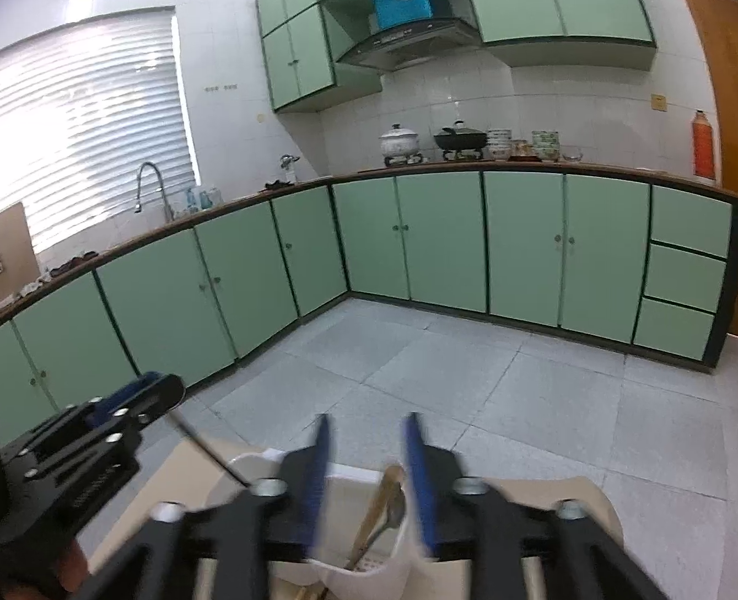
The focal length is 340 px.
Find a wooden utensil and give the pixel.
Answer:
[374, 506]

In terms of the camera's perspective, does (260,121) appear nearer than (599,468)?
No

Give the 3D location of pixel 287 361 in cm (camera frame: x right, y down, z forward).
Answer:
(-39.5, 29.2, 158.3)

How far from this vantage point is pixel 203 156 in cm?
178.9

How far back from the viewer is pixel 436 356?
4.701 feet

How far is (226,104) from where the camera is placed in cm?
181.9

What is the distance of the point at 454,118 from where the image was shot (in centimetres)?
180.2

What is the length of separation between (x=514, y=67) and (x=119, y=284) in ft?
7.237

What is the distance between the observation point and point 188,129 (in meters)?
1.669

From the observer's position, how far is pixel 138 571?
0.043 metres

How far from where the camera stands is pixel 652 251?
0.954 metres

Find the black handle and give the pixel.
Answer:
(208,451)

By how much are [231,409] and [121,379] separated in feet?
1.739

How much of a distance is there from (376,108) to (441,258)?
4.150ft

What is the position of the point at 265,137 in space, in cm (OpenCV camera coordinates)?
(-71.1, -114.8, 209.5)

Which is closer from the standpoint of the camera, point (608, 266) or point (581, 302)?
point (608, 266)

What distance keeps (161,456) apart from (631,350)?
6.629 ft

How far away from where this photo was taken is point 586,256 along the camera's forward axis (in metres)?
1.166

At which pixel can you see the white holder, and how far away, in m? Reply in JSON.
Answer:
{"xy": [368, 578], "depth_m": 0.144}

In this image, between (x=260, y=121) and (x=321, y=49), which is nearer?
(x=321, y=49)
